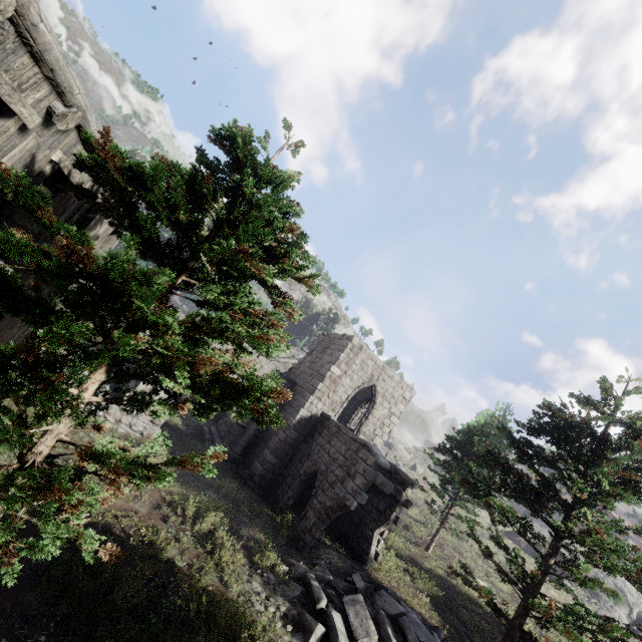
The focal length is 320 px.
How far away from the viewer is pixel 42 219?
5105 mm

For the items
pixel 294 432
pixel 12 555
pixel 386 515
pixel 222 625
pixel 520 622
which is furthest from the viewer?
pixel 294 432

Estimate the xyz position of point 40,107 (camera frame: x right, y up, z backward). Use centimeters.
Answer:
(-410, 312, -470)

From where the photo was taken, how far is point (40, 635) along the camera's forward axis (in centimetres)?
586

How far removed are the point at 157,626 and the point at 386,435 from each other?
1501 cm

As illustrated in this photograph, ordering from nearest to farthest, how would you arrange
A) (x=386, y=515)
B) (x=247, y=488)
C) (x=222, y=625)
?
(x=222, y=625) < (x=386, y=515) < (x=247, y=488)

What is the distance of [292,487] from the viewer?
15570 millimetres

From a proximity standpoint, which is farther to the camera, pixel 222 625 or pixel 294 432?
pixel 294 432

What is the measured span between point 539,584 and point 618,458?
476 centimetres

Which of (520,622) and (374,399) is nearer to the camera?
(520,622)

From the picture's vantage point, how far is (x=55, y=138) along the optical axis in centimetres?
541

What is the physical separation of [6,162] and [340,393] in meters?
16.3

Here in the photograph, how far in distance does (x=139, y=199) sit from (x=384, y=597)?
44.9 ft

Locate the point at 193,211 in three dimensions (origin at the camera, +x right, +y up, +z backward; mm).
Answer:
(-2686, 2307, -6742)

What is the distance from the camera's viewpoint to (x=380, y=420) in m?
19.8

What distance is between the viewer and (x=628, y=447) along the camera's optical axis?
30.8 feet

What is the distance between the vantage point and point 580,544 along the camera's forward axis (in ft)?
30.3

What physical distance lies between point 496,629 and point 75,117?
2309cm

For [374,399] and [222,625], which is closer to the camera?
[222,625]

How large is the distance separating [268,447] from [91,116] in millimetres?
15990

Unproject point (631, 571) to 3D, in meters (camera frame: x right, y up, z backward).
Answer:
(8.83, -7.11, -9.12)

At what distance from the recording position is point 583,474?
1056cm

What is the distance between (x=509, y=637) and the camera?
9773 mm
